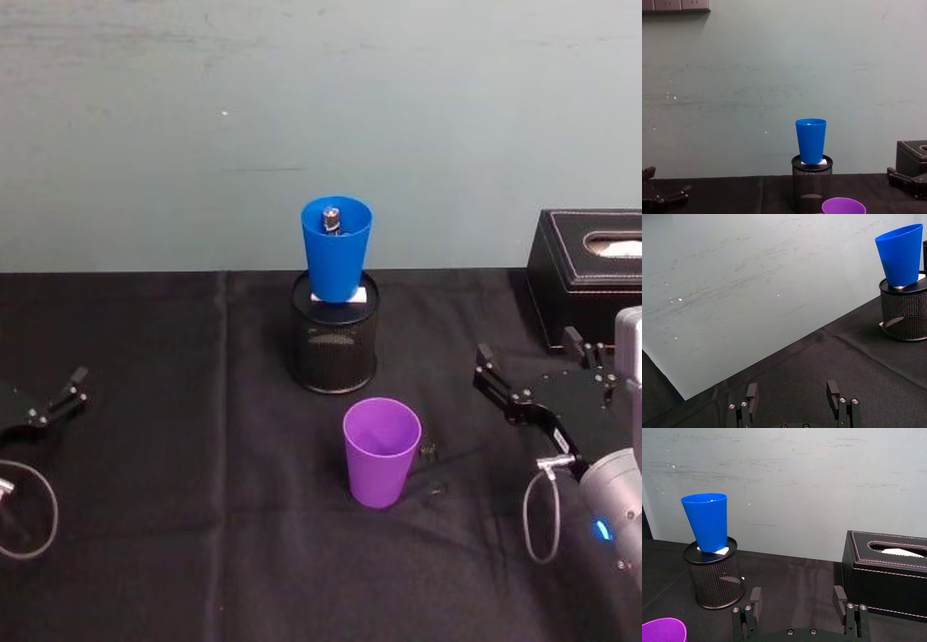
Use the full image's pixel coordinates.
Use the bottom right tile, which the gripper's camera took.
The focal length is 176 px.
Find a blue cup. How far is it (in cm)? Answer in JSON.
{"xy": [708, 521], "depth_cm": 24.4}
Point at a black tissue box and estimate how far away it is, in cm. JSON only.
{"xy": [886, 575], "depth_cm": 25.6}
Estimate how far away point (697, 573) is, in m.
0.259
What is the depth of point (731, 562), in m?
0.273
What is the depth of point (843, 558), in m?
0.382
